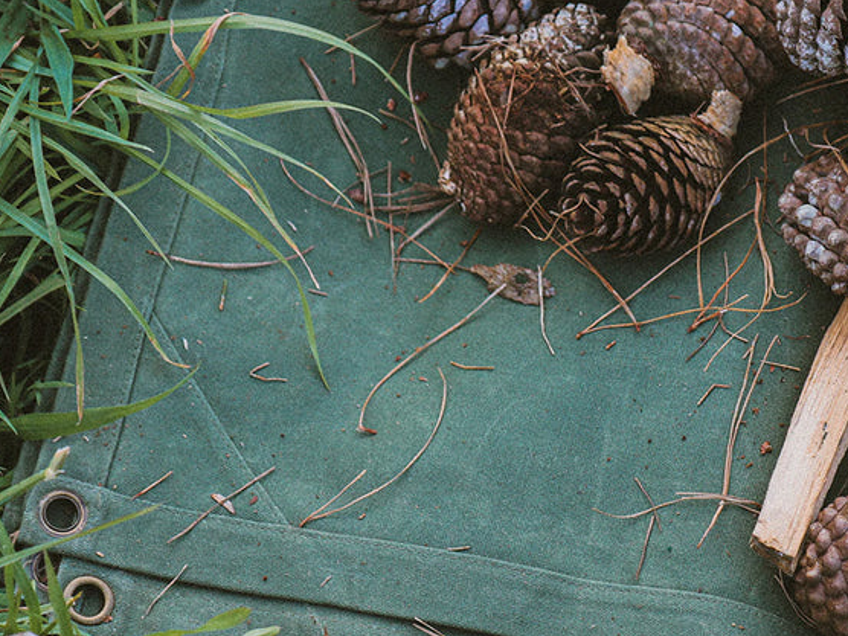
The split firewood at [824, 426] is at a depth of 63.0cm.
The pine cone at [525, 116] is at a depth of 64.4cm.
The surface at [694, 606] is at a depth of 63.3cm.
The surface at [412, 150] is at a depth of 68.0cm.
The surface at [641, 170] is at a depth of 62.9cm.
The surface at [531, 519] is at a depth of 64.5cm.
